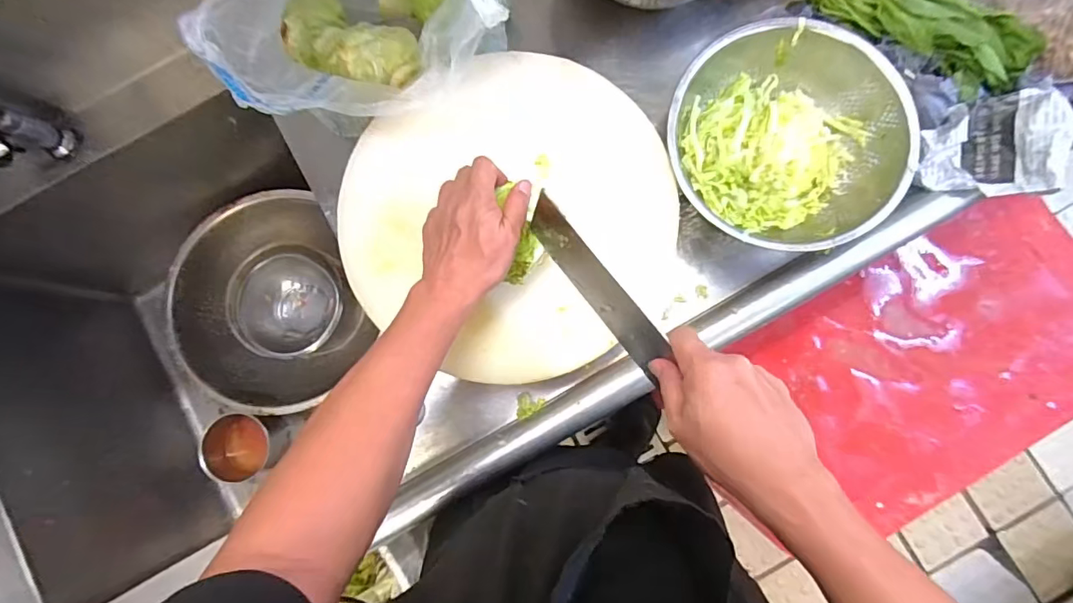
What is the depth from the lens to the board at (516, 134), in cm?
52.9
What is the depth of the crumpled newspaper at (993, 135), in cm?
55.3
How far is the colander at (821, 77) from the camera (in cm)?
57.7
